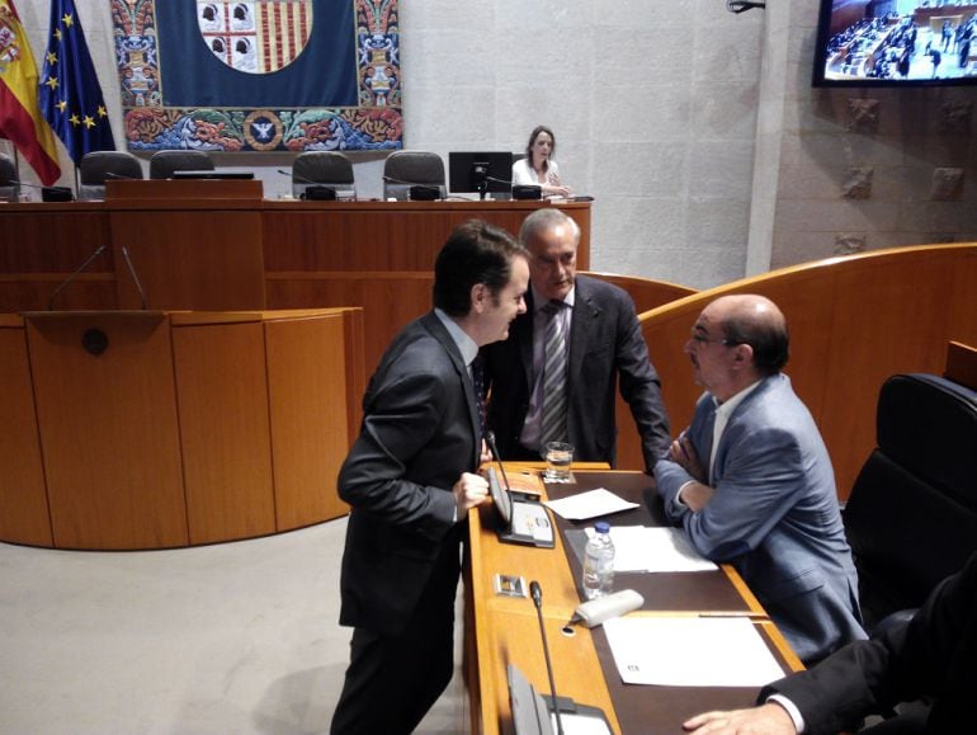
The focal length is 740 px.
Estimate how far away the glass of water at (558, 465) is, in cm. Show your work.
Opposite edges: (558, 441), (558, 483)
Real size parallel to the image plane ≈ 11.9 cm
Size in pixels = 483 - 441 = 42 px
Distance = focal length * real size / size in pixels = 740 * 11.9 / 42 = 209.7 cm
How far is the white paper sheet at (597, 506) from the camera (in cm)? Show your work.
Opposite edges: (544, 503), (638, 506)
Real size parallel to the image plane ≈ 24.7 cm
Size in pixels = sqrt((638 - 544)^2 + (506 - 503)^2) = 94 px
Distance = focal length * real size / size in pixels = 740 * 24.7 / 94 = 194.4 cm
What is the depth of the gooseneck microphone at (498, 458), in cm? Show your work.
Opposite edges: (487, 431), (509, 493)
Real size parallel to the image plane ≈ 16.9 cm
Size in pixels = sqrt((509 - 487)^2 + (493 - 431)^2) = 66 px
Distance = focal length * real size / size in pixels = 740 * 16.9 / 66 = 189.5 cm
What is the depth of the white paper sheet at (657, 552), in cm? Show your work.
Opposite edges: (614, 563), (716, 564)
Real size parallel to the image plane ≈ 23.5 cm
Size in pixels = sqrt((716 - 614)^2 + (564 - 563)^2) = 102 px
Distance = focal length * real size / size in pixels = 740 * 23.5 / 102 = 170.5 cm
